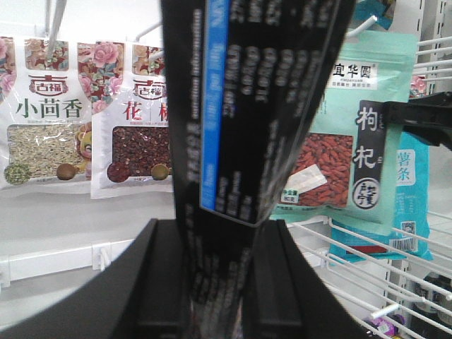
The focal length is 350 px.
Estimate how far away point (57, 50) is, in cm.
41.5
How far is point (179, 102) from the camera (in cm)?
6.2
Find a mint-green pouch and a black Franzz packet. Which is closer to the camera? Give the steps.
Mint-green pouch: at (349, 150), depth ≈ 33.7 cm
Black Franzz packet: at (250, 63), depth ≈ 5.4 cm
Compare the depths: 5.4 < 33.7
Answer: black Franzz packet
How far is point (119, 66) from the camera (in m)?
0.420
